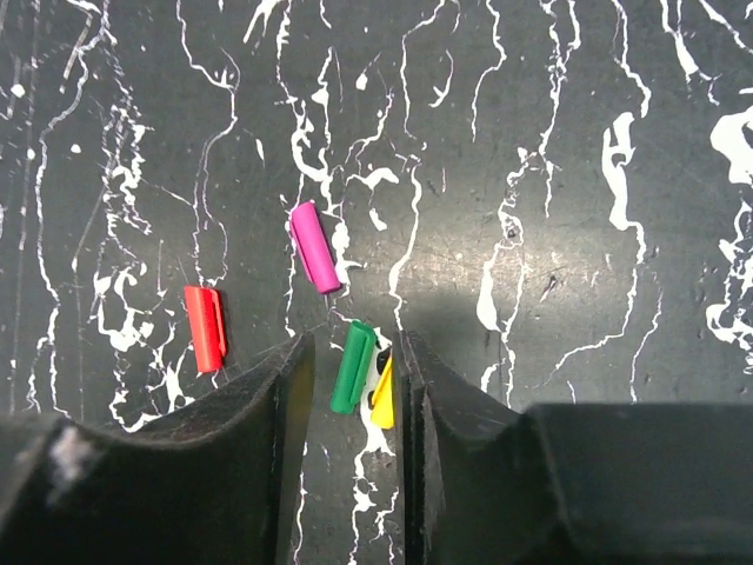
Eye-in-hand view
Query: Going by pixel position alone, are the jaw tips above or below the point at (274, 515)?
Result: Above
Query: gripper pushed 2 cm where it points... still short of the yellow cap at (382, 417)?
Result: No
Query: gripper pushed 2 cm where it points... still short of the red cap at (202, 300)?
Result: Yes
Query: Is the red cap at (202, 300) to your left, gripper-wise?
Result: Yes
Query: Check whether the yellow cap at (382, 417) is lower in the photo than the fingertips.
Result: Yes
